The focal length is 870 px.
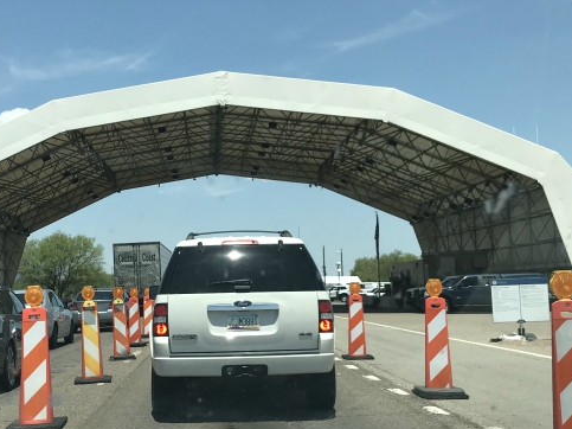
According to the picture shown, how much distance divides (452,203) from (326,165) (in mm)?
8356

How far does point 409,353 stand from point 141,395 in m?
8.45

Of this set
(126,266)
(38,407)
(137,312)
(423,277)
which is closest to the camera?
(38,407)

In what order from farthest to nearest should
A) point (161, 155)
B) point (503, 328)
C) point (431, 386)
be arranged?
point (161, 155)
point (503, 328)
point (431, 386)

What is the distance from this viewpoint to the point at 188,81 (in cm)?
3235

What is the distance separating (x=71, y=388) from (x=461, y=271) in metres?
44.9

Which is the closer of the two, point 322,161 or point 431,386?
point 431,386

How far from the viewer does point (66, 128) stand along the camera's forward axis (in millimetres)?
31753

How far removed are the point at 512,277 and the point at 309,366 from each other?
20.6 meters

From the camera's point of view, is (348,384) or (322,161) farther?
(322,161)

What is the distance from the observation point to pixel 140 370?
1566 cm

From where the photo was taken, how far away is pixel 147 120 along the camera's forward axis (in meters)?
36.2

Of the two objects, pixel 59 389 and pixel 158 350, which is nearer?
pixel 158 350

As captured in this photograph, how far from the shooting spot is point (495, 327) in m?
28.4

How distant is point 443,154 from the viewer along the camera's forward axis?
140ft

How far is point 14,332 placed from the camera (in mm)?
13067

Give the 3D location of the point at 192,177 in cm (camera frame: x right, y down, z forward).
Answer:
(-567, -226, 5259)

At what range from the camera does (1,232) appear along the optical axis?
170 feet

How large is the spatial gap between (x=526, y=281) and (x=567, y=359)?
18.2 m

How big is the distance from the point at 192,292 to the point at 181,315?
34 centimetres

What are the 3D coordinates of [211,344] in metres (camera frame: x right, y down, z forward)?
(-0.79, 1.37, 9.15)

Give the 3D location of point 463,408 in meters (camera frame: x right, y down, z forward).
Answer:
(2.05, 2.25, 10.29)

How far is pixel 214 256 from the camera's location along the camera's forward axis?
31.7 ft
